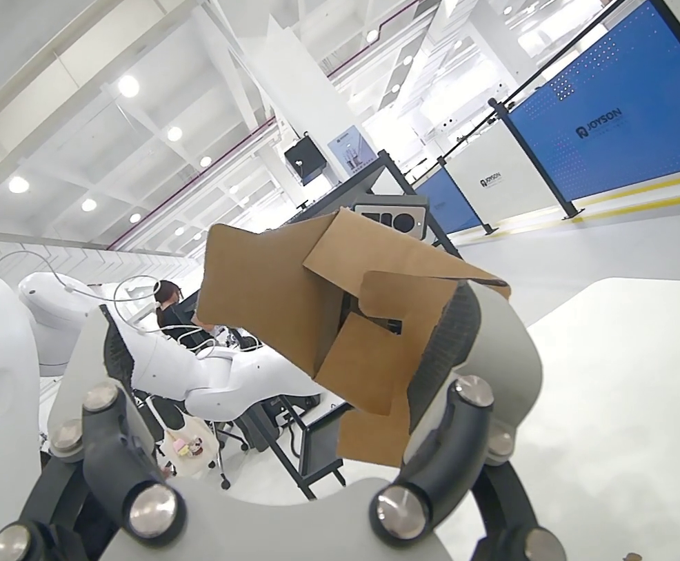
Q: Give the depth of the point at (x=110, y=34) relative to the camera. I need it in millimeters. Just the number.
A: 2831
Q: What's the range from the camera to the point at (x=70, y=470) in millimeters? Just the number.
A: 67
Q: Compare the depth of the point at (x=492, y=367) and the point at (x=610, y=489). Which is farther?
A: point at (x=610, y=489)
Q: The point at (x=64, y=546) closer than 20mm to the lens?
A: no
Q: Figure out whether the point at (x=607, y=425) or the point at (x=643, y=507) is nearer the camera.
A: point at (x=643, y=507)
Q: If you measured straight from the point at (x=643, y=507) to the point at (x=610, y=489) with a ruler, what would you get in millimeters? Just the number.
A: 33
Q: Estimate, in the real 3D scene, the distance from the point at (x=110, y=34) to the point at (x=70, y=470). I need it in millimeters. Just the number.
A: 4293
